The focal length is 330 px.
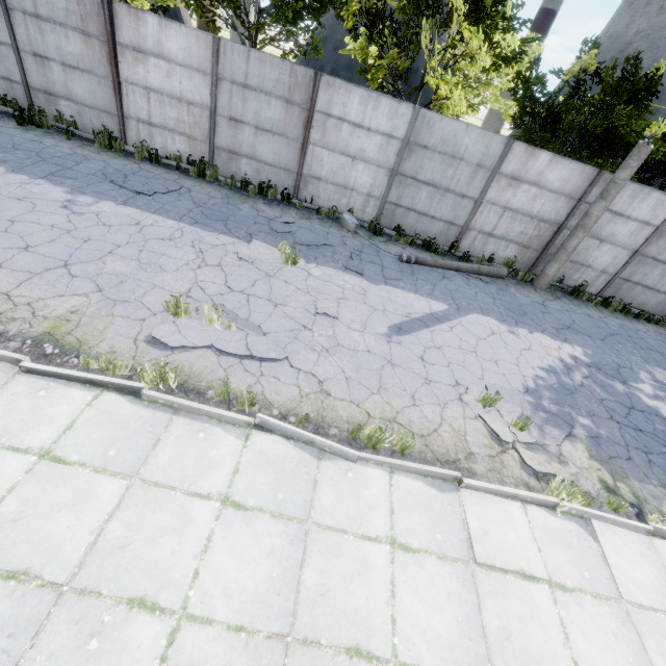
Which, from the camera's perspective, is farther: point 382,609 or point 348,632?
point 382,609

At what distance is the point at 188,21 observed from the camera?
71688 mm

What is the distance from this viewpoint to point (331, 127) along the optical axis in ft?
34.1

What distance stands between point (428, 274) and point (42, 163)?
36.1ft

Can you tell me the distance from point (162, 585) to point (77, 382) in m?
2.77

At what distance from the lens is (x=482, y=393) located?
251 inches

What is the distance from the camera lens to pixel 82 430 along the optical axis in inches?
154

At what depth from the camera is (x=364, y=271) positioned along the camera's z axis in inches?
358

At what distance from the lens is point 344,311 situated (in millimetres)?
7316

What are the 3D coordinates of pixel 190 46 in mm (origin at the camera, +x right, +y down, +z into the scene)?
(-4106, -8287, 9625)

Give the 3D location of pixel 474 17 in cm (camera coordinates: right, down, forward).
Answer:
(499, -1118, 1179)

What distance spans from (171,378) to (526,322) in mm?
9065

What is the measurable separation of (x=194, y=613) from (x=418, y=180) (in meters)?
11.8

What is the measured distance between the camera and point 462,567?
3.89 metres

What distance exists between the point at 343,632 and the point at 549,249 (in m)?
12.9

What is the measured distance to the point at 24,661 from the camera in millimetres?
2521

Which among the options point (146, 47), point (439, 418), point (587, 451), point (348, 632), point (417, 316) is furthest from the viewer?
point (146, 47)

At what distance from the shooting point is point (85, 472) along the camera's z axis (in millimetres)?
3586

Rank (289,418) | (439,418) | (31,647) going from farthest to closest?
(439,418) > (289,418) > (31,647)

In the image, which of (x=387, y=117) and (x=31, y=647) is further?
(x=387, y=117)

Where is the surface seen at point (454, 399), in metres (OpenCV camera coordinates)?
(2.22, 1.21, 6.09)

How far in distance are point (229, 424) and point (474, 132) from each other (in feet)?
35.4
